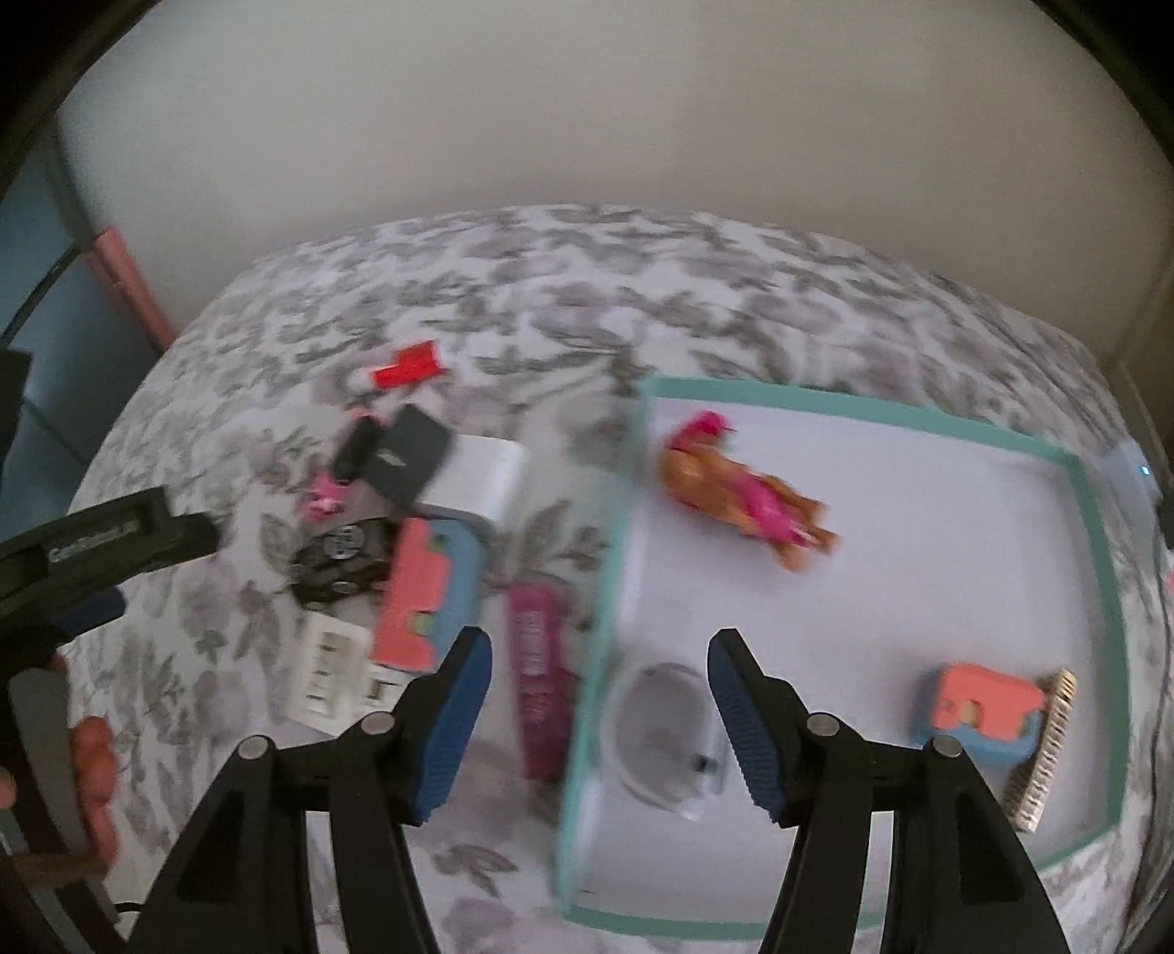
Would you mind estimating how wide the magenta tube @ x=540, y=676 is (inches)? 0.8 in
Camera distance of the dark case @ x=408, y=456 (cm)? 19.0 cm
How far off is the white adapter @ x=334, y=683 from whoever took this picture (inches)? 6.2 in
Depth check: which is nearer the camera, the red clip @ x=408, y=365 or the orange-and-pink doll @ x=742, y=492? The orange-and-pink doll
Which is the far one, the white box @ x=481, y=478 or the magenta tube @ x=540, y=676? The white box
